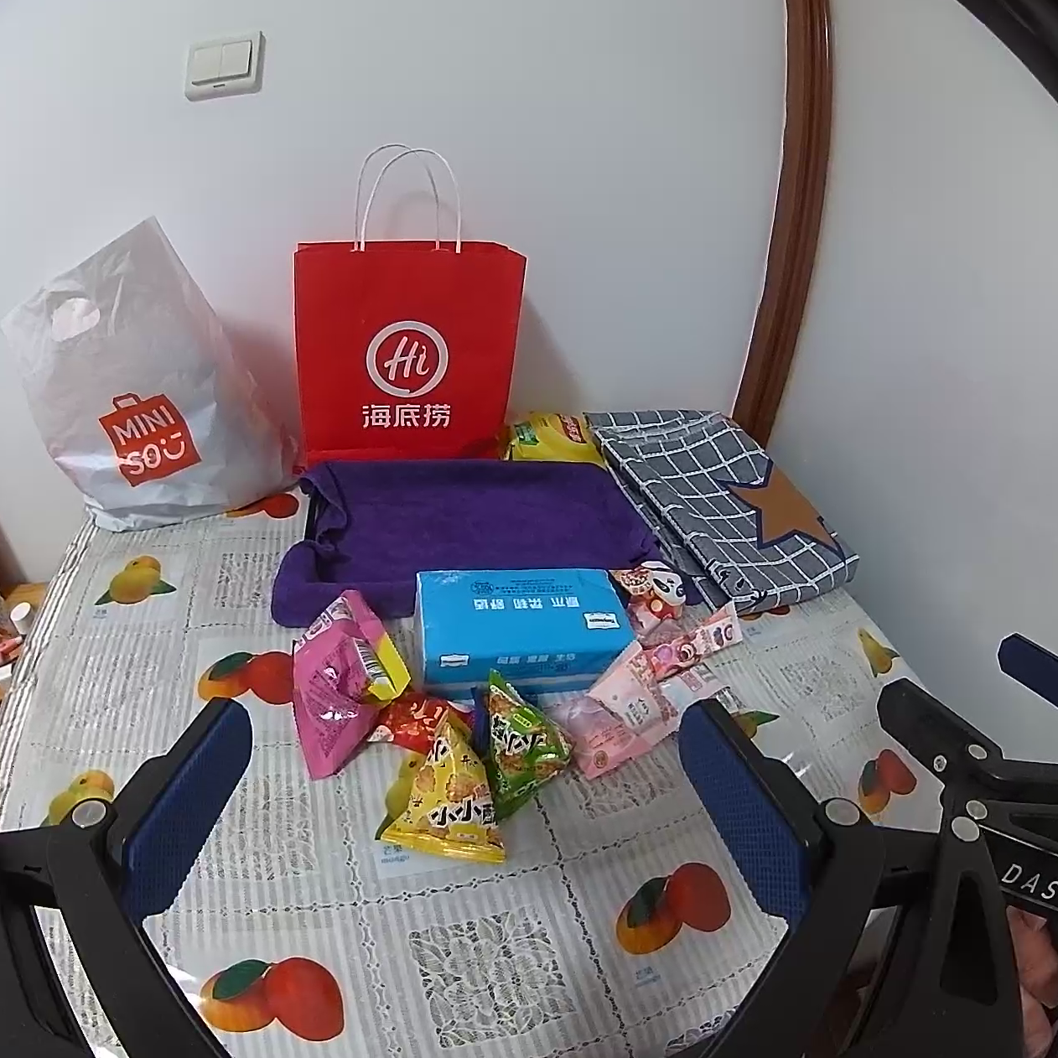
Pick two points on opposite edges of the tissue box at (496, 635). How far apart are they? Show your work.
Physical size: about 15.3 cm
Edges: (419, 637), (631, 633)
Size in pixels = sqrt((631 - 419)^2 + (637 - 633)^2) = 212 px
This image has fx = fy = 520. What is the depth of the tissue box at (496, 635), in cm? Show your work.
Depth = focal length * physical size / size in pixels = 520 * 15.3 / 212 = 37.5 cm
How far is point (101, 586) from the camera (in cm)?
41.5
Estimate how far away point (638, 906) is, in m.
0.25
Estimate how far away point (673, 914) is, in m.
0.24
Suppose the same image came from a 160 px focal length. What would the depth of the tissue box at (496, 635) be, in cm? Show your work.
Depth = focal length * physical size / size in pixels = 160 * 15.3 / 212 = 11.5 cm
